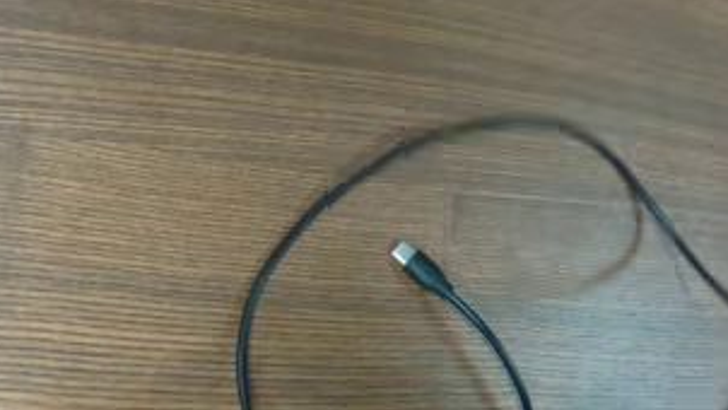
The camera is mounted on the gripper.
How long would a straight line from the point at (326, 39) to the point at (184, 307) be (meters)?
~0.116 m
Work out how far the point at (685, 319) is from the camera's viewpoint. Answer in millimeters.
~377 mm
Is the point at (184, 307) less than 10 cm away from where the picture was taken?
no
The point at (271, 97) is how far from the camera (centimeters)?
~29.4 cm
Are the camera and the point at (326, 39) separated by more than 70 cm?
no
